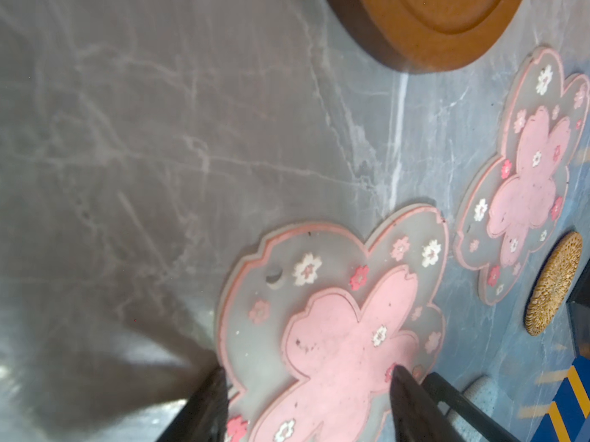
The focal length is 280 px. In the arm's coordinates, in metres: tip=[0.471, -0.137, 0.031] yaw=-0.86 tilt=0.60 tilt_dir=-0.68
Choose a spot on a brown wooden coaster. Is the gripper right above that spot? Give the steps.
Brown wooden coaster: at (428, 20)
Going straight down, the gripper lands at: (283, 354)
Error right in the image ~ 0.051 m
Error up in the image ~ 0.105 m
Image right, in the arm's axes = (cos(yaw), sin(yaw)) = (cos(-0.86), sin(-0.86)) = (0.652, -0.758)
Image up, in the arm's axes = (-sin(yaw), cos(yaw)) = (0.758, 0.652)
Move = error right * image right + error up * image up = 0.051 * (0.652, -0.758) + 0.105 * (0.758, 0.652) = (0.113, 0.030) m
Target = tip + move = (0.471, -0.137) + (0.113, 0.030) = (0.584, -0.107) m
Distance to move = sqrt(0.113**2 + 0.030**2) = 0.117 m
Lined up (within 0.02 m)? 0.117 >= 0.02, so no
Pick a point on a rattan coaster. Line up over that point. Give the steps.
Rattan coaster: at (558, 274)
Going straight down, the gripper lands at: (283, 354)
Error right in the image ~ 0.303 m
Error up in the image ~ -0.063 m (measured in the arm's xy plane; from this camera angle, the point appears above the landing spot)
Image right, in the arm's axes = (cos(yaw), sin(yaw)) = (cos(-0.86), sin(-0.86)) = (0.652, -0.758)
Image up, in the arm's axes = (-sin(yaw), cos(yaw)) = (0.758, 0.652)
Move = error right * image right + error up * image up = 0.303 * (0.652, -0.758) + (-0.063) * (0.758, 0.652) = (0.150, -0.271) m
Target = tip + move = (0.471, -0.137) + (0.150, -0.271) = (0.621, -0.408) m
Distance to move = sqrt(0.150**2 + (-0.271)**2) = 0.310 m
Lined up already (within 0.02 m)? 0.310 >= 0.02, so no
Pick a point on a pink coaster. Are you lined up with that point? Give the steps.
Pink coaster: at (510, 212)
Going straight down, the gripper lands at: (283, 354)
Error right in the image ~ 0.166 m
Error up in the image ~ 0.022 m
Image right, in the arm's axes = (cos(yaw), sin(yaw)) = (cos(-0.86), sin(-0.86)) = (0.652, -0.758)
Image up, in the arm's axes = (-sin(yaw), cos(yaw)) = (0.758, 0.652)
Move = error right * image right + error up * image up = 0.166 * (0.652, -0.758) + 0.022 * (0.758, 0.652) = (0.125, -0.111) m
Target = tip + move = (0.471, -0.137) + (0.125, -0.111) = (0.596, -0.248) m
Distance to move = sqrt(0.125**2 + (-0.111)**2) = 0.167 m
Lined up (within 0.02 m)? 0.167 >= 0.02, so no
